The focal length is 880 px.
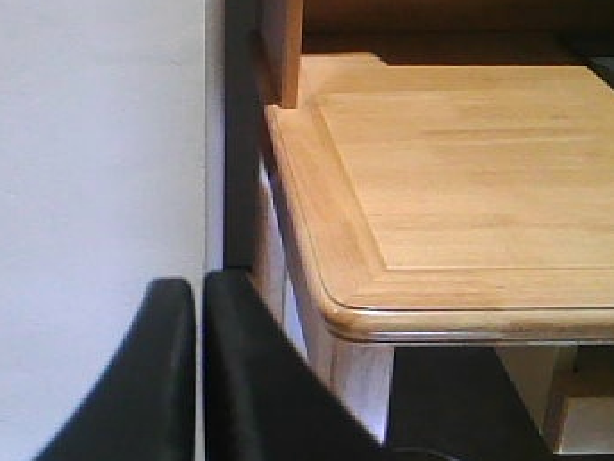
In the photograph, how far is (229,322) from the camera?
0.10 metres

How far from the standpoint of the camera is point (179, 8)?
2.320ft

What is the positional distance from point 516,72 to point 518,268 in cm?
36.4

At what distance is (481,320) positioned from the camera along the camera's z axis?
1.710ft

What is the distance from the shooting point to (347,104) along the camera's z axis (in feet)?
2.58

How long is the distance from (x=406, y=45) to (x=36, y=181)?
41.3 cm

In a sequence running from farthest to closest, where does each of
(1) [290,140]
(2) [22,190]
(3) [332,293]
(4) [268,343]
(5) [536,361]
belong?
(2) [22,190] > (1) [290,140] > (5) [536,361] > (3) [332,293] > (4) [268,343]

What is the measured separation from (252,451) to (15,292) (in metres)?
0.80

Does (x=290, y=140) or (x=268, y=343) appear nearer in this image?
(x=268, y=343)

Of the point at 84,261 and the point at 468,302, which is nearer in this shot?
the point at 468,302

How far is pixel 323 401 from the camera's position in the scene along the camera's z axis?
8.9cm

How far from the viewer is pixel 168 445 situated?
7.9 centimetres

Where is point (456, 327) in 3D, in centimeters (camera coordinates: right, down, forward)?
(8.1, 5.2, 51.9)

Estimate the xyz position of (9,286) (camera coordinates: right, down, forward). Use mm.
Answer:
(-280, 55, 823)

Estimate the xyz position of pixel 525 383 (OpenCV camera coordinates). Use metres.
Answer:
(0.134, 0.093, 0.595)

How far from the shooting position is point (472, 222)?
610 millimetres

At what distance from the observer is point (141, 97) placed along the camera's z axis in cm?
74.4

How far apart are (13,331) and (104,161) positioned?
0.20 metres

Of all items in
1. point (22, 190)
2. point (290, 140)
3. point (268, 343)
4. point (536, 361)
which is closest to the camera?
point (268, 343)

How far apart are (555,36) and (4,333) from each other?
2.135ft

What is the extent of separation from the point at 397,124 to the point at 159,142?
205mm

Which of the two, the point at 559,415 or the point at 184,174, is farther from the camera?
the point at 184,174

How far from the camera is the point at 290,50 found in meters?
0.75
